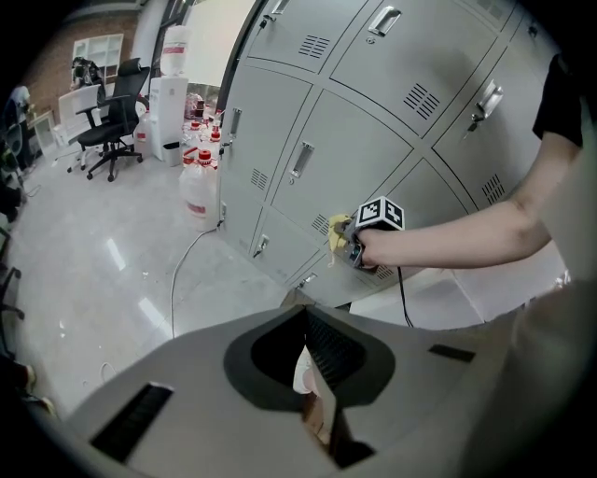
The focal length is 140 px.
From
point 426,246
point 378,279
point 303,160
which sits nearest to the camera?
point 426,246

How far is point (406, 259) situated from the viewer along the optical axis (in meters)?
0.213

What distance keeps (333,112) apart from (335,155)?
0.111m

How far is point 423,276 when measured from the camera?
0.382 m

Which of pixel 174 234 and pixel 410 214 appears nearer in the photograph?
pixel 410 214

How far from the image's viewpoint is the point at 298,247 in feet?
2.003

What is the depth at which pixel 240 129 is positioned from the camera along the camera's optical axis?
40.2 centimetres

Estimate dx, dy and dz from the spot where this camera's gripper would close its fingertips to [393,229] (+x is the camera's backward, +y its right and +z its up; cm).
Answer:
(-14.3, 17.8, 7.0)

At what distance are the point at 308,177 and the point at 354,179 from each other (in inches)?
5.38

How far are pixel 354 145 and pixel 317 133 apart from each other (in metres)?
0.103

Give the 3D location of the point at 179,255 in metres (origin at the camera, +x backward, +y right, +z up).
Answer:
(-0.721, -0.753, -0.112)

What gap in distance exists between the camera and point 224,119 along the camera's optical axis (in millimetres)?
399

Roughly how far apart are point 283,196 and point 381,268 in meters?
0.451

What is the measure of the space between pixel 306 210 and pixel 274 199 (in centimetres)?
13.2

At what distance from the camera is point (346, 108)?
261 mm

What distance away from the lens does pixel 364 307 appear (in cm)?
59.1

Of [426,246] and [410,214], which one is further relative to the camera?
[410,214]

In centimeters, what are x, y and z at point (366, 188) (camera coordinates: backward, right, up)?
(-35.6, 18.1, 13.6)

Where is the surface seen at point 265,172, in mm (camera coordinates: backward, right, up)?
(-466, -123, 231)

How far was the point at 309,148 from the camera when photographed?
360mm

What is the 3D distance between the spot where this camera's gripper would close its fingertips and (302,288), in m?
0.727

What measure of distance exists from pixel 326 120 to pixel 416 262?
0.381m

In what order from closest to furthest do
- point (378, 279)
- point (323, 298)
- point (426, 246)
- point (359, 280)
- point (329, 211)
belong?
point (426, 246), point (329, 211), point (378, 279), point (359, 280), point (323, 298)

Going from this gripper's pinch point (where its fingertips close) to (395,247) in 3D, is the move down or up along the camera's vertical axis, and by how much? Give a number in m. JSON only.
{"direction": "up", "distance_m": 0.034}

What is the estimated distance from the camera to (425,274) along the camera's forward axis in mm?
381

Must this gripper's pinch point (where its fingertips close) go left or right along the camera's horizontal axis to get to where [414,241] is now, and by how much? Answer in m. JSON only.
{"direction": "right", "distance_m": 0.187}

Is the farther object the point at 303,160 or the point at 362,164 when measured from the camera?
the point at 303,160
